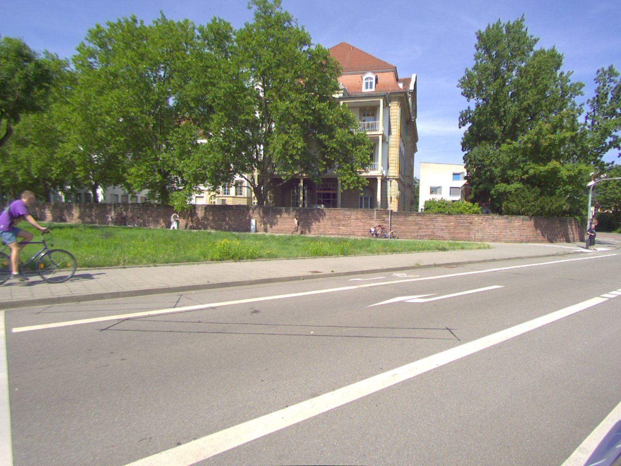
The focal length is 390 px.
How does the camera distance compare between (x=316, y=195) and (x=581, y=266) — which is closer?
(x=581, y=266)

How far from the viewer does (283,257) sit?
13909 millimetres

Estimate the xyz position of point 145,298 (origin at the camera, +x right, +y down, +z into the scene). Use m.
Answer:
(-3.26, 1.25, 7.77)

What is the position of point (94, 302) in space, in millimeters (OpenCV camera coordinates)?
(-3996, 1245, 7304)

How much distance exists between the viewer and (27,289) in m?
7.71

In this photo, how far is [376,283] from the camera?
10.0m

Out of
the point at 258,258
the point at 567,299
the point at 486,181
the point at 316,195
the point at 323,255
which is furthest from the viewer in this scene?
the point at 486,181

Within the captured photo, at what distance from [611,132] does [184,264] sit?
36756 millimetres

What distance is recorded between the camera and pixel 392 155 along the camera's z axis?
142 ft

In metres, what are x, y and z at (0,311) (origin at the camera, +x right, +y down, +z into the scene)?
(-5.07, 1.23, 6.51)

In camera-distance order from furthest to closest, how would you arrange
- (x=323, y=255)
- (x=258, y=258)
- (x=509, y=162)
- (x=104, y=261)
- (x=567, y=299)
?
(x=509, y=162)
(x=323, y=255)
(x=258, y=258)
(x=104, y=261)
(x=567, y=299)

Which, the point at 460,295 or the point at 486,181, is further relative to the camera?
the point at 486,181

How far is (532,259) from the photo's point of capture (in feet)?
58.7

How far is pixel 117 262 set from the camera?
10.8 m

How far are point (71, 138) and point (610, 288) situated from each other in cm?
3687

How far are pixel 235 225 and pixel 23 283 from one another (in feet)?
89.2

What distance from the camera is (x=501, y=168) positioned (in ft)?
116

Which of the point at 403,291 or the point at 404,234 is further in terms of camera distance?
the point at 404,234

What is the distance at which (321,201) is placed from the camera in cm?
4616

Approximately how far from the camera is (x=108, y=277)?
916 cm

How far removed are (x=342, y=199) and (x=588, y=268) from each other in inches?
1253

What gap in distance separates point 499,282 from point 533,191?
2729 cm

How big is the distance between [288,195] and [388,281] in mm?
38031
